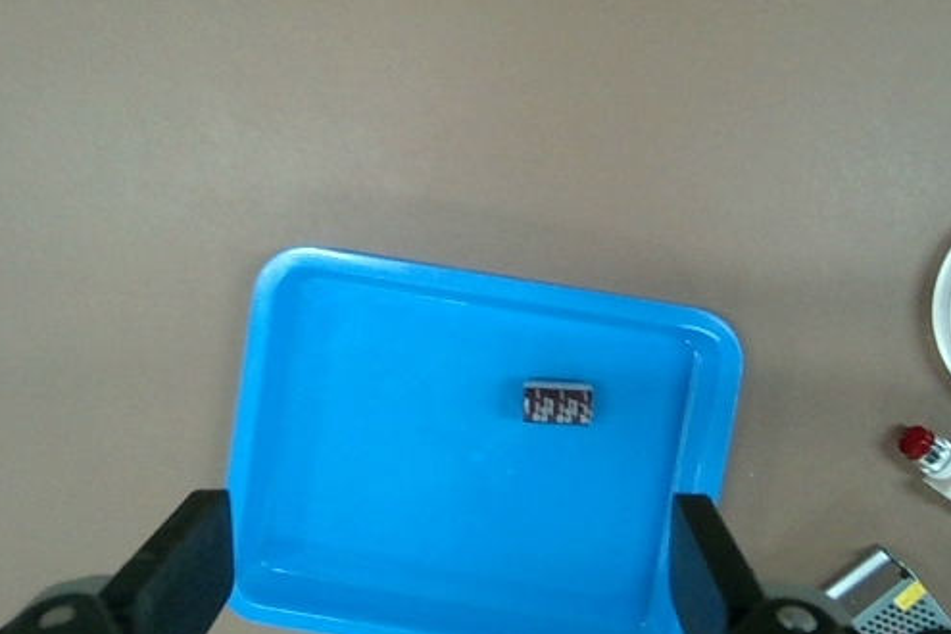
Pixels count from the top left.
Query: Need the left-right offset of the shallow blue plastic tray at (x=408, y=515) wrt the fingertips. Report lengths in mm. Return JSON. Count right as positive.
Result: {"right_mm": -55}
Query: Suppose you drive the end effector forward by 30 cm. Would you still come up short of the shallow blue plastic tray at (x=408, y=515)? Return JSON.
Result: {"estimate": true}
